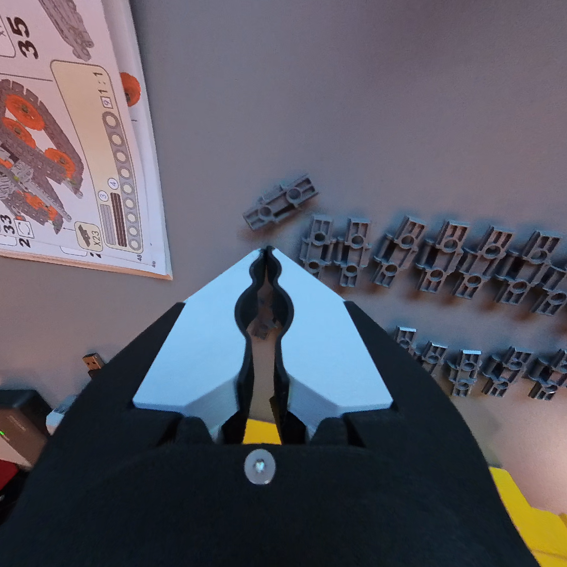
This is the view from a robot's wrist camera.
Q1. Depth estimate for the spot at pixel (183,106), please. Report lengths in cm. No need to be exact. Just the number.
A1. 12

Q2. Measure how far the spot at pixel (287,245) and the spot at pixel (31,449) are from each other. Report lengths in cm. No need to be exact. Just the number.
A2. 35

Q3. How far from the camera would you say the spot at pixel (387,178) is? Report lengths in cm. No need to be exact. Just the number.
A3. 13

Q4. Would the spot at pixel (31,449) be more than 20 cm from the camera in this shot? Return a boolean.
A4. true

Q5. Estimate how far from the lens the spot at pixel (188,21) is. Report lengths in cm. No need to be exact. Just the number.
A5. 11

